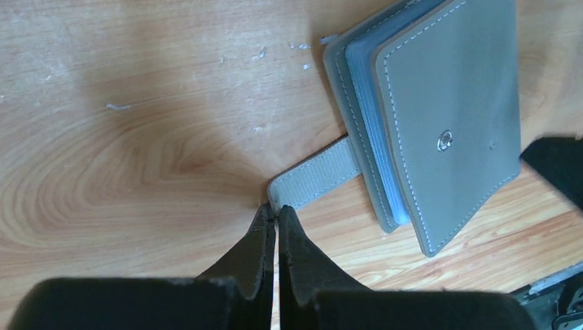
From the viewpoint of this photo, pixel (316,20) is 12.8 centimeters away.
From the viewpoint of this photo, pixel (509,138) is 17.0 centimeters away.
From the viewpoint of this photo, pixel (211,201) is 14.3 centimeters away.
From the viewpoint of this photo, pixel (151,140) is 12.3 centimeters away.
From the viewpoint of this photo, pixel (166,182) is 13.2 centimeters away.
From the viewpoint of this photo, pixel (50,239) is 12.4 centimeters away.
